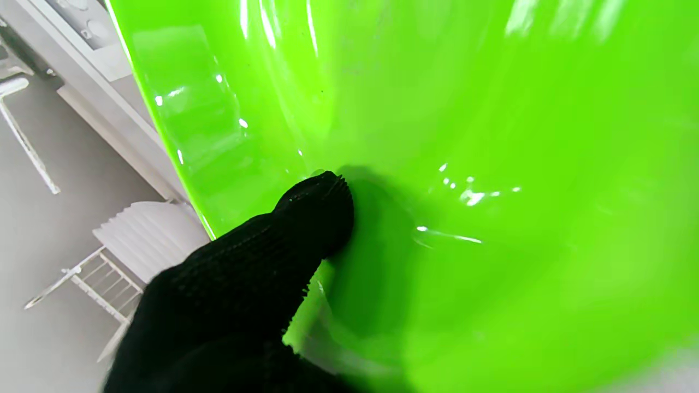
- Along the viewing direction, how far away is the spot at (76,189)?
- Close to 30cm.
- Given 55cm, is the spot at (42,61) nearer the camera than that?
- yes
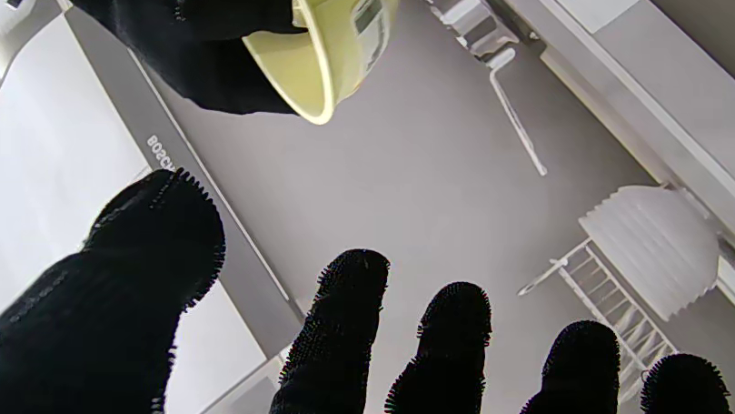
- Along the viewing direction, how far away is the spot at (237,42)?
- Close to 28cm.
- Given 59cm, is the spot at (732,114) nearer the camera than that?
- yes
